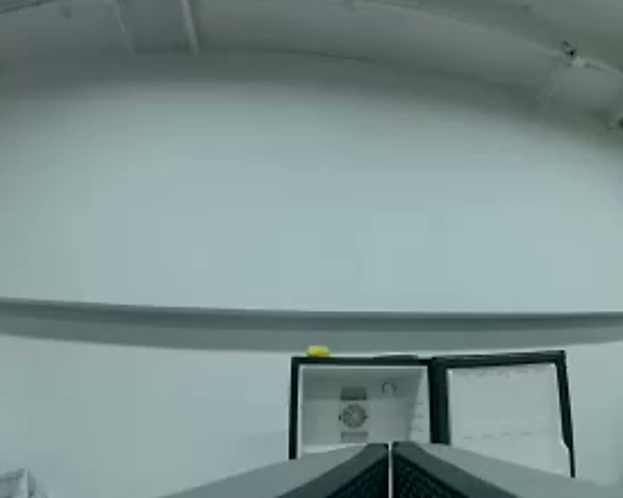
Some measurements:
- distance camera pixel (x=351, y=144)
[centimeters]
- About 173.1 centimeters.
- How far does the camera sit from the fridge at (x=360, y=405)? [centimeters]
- About 104.8 centimeters.
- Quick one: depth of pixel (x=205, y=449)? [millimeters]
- About 1288 millimeters.
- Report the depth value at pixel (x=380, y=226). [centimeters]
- About 154.5 centimeters.
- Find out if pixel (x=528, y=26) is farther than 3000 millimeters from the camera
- Nope.
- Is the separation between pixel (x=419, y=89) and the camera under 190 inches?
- Yep.
